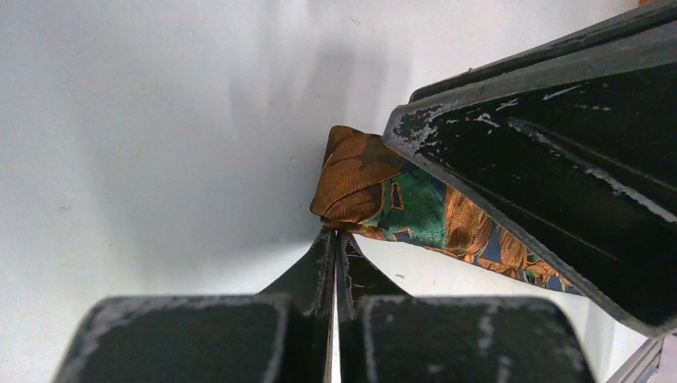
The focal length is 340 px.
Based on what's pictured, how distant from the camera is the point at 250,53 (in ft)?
0.406

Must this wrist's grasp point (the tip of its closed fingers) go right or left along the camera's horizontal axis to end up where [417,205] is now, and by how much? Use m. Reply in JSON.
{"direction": "right", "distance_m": 0.030}

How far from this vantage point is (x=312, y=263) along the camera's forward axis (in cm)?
9.8

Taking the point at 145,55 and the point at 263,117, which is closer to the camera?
the point at 145,55

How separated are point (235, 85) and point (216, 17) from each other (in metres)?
0.023

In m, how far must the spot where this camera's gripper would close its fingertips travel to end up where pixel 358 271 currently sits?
0.058

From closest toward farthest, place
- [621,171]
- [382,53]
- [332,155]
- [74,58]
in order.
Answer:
1. [621,171]
2. [74,58]
3. [332,155]
4. [382,53]

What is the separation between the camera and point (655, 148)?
0.228 ft

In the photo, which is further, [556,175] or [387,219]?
[387,219]

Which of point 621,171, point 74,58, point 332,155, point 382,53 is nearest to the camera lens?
point 621,171

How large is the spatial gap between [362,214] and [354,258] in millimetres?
24

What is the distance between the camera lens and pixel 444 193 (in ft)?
0.408

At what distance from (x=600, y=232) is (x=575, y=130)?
27 mm

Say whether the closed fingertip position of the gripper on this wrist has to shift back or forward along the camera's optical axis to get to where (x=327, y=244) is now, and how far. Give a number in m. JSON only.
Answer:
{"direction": "back", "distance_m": 0.034}

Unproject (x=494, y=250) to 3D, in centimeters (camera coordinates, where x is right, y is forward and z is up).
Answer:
(9.1, 20.2, -3.5)

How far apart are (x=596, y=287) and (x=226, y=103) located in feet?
0.402

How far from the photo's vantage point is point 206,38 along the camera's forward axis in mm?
115

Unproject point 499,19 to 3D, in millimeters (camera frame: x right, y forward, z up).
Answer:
(95, 204, 104)

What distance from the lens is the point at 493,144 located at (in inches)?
3.47

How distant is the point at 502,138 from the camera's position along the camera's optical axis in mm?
86

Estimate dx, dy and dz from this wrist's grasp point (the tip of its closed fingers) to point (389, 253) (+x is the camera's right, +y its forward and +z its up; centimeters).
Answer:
(2.8, 2.9, -1.4)

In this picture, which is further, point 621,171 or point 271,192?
point 271,192

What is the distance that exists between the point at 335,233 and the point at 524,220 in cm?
6.5

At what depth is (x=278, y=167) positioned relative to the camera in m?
0.136

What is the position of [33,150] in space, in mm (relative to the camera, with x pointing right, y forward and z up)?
(-85, 94, 12)

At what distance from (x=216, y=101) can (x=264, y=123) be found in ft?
0.062

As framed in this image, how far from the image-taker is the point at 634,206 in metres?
0.076
